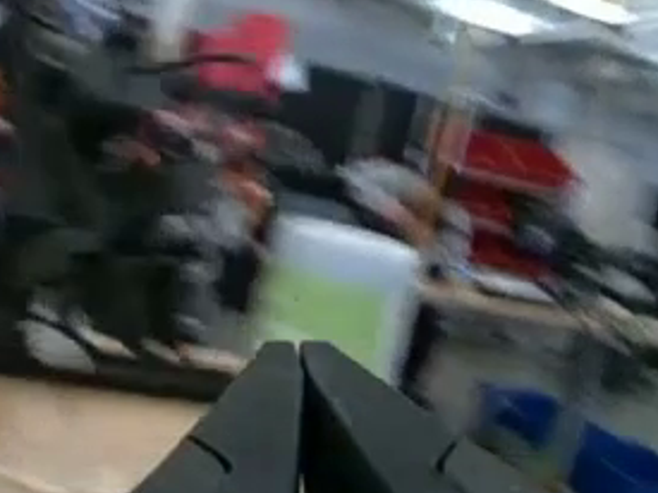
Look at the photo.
Quick one: depth of point x=20, y=374? Around 2.3 feet.
How much more distant from the viewpoint is point x=393, y=20 than point x=269, y=34? Around 8.5 feet.
Give me the direct distance from point x=556, y=472 to point x=393, y=20. Around 10.2 feet.
Quick one: depth of point x=506, y=3? Around 17.3 feet.
how far away is point x=556, y=472 from the camera in this shot Around 10.2 feet.
Point x=113, y=431 is how far from the camera? Around 2.1 feet.
How far is it from point x=269, y=34 over to point x=20, y=374? Around 6.6 feet.
From where this photo was taken, how far away is point x=388, y=15? Around 16.8 feet.
